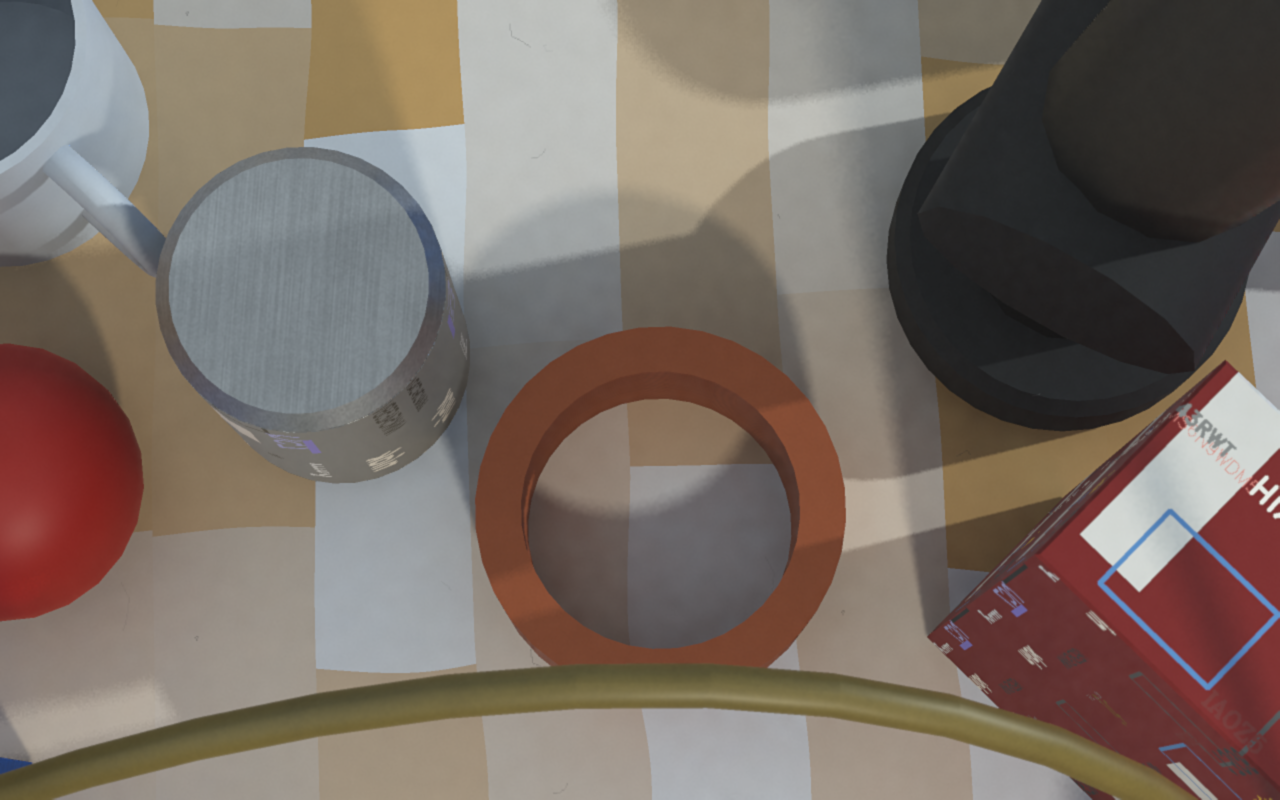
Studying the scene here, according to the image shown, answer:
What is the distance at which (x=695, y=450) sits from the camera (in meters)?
0.824

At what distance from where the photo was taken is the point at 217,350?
2.354ft

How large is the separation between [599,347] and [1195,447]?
0.229 meters

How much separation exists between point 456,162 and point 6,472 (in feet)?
0.549

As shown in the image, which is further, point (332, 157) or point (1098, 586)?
point (332, 157)

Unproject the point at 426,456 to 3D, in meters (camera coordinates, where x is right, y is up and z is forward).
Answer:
(-0.062, -0.016, 0.824)

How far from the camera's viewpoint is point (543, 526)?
2.693ft

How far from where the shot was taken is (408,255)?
721 mm

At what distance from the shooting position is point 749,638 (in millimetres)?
768

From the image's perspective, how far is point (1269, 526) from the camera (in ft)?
1.931

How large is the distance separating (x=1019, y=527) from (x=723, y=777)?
112 mm

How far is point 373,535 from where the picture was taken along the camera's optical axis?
82.1 centimetres

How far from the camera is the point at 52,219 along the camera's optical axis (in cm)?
79.8

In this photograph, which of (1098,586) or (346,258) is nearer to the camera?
(1098,586)

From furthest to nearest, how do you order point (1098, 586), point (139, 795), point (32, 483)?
point (139, 795), point (32, 483), point (1098, 586)

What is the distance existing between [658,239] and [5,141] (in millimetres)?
194

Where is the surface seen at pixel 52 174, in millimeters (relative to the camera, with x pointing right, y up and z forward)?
(-156, 60, 755)
